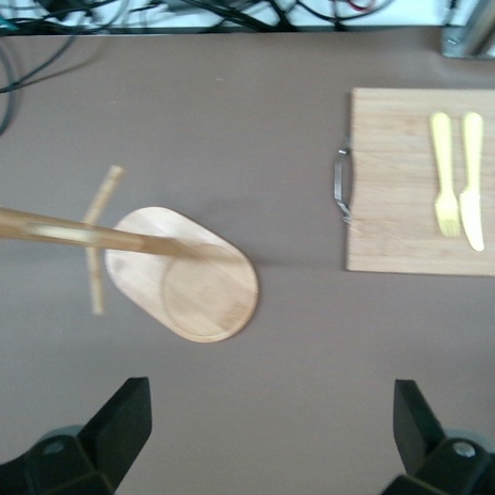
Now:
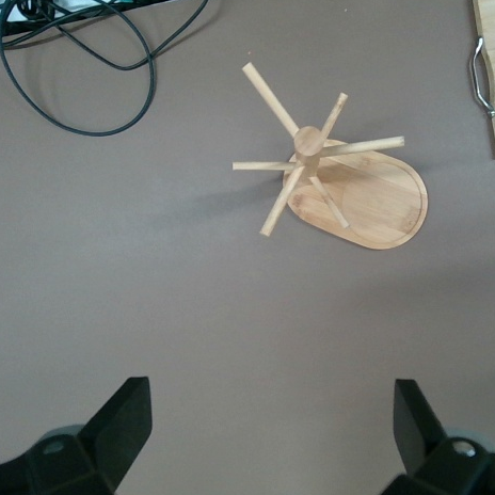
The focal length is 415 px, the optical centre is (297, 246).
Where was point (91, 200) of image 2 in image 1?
out of view
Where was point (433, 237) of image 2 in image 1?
[257, 342]
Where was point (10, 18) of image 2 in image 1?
out of view
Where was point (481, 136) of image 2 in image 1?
[334, 241]
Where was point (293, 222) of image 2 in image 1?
[112, 288]
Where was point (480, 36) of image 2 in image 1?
[350, 135]
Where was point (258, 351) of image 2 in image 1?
[41, 421]
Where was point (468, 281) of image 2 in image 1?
[287, 402]
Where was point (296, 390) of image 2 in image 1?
hidden
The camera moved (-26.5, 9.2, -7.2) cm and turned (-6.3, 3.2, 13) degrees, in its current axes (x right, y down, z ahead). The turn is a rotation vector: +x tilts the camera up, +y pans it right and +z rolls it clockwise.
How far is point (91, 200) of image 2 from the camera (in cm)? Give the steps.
Match in image 1: out of view, so can't triangulate
Depth by eye: about 63.0 cm
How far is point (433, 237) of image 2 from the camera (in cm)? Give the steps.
Match in image 1: (257, 342)
Lens distortion: small
With the camera's turn undone = (257, 342) rotated by (6.3, -3.2, -13) degrees = (252, 305)
Shift in x = 252 - 433 = -181 px
Pixels from centre = 252 - 297 = -45 px
Depth = (focal length * move right - pixels from centre * move ahead) / shift = (415 * (-26.5) - (-45) * (-7.2)) / (-181) = (-10997.5 - 324) / (-181) = -11321.5 / (-181) = 62.5 cm
